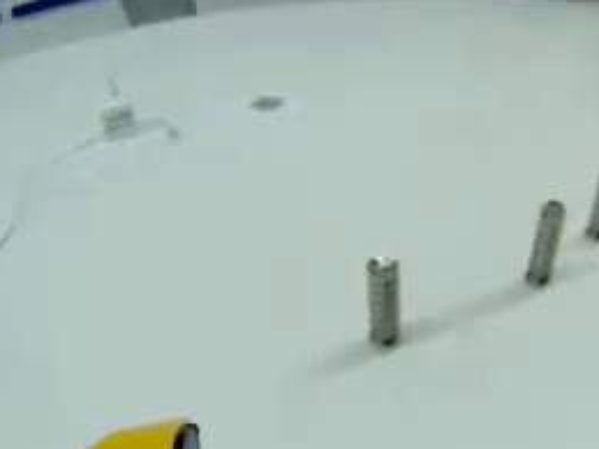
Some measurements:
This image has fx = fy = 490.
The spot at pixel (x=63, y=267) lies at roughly 34.0 cm from the camera.
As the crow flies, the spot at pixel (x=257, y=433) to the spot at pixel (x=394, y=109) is 38.4 cm.
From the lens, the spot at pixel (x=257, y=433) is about 22.4 cm away.
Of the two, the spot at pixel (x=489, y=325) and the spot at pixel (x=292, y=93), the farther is the spot at pixel (x=292, y=93).
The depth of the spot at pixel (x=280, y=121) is 50.5 cm.
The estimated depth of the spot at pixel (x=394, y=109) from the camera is 51.1 cm.
